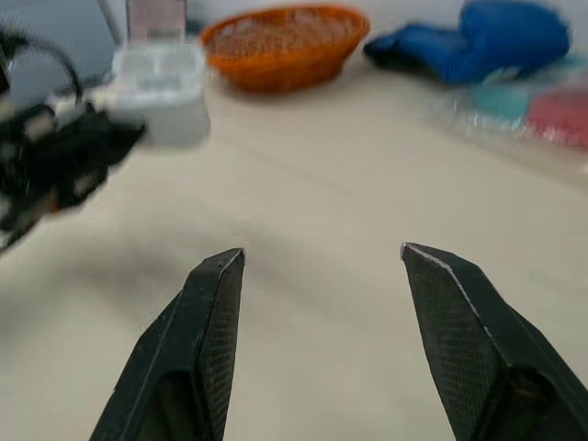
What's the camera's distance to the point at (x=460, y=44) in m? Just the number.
0.434
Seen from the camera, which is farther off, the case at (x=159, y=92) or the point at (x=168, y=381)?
case at (x=159, y=92)
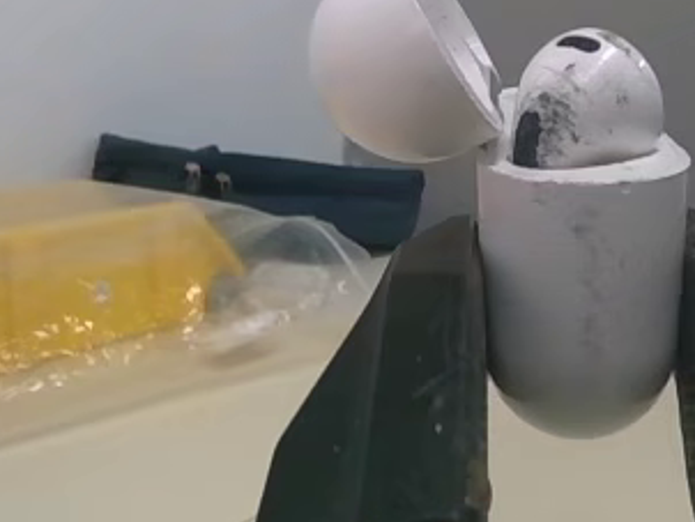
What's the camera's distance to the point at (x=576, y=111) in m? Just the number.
0.078
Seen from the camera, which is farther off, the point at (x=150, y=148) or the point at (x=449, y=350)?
point at (x=150, y=148)
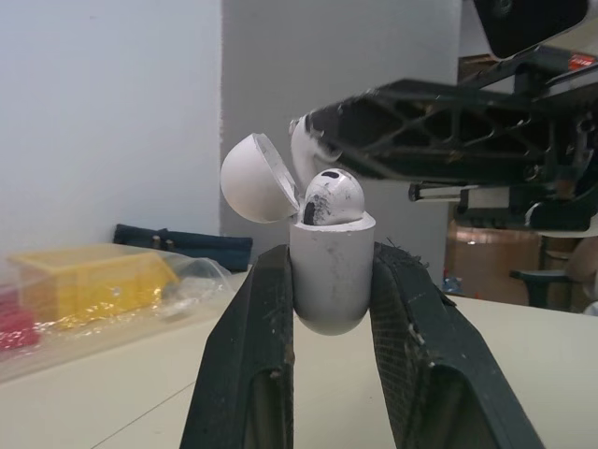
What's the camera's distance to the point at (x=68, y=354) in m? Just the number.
0.328
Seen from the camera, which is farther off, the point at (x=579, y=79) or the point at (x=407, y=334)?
point at (x=579, y=79)
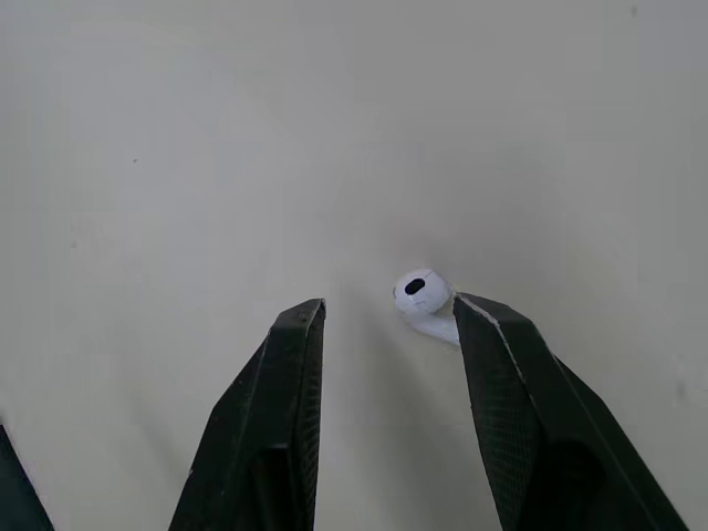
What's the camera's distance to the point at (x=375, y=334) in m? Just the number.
0.123
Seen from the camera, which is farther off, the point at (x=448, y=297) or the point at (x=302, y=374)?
point at (x=448, y=297)
